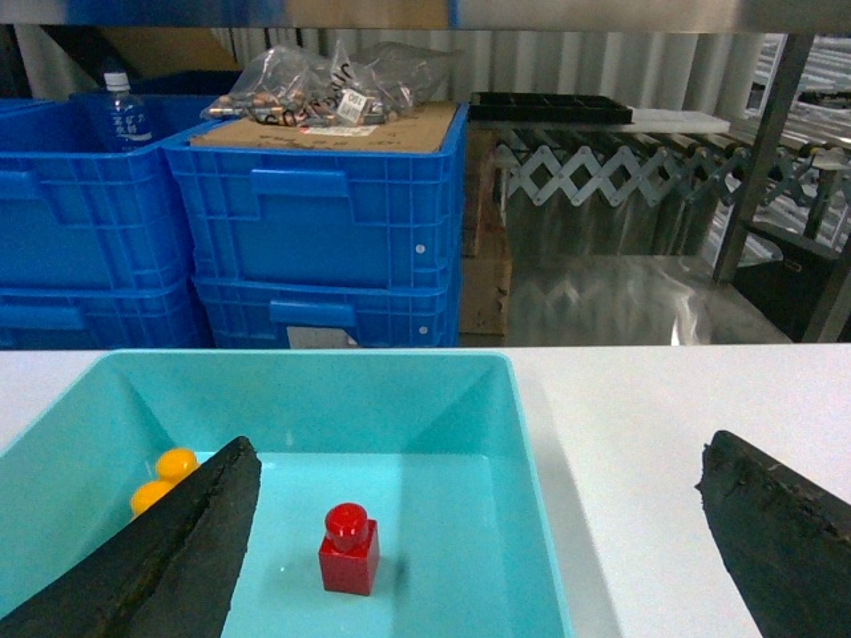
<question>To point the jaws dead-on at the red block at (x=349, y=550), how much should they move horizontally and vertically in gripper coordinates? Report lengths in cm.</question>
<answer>left by 6.3 cm, down by 21.0 cm</answer>
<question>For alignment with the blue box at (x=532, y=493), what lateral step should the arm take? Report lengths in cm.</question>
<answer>right by 4.3 cm</answer>
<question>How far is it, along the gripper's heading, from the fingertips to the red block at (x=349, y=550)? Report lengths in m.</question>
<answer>roughly 0.139 m</answer>
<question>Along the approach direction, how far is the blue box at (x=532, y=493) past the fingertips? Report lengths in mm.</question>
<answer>roughly 133 mm</answer>
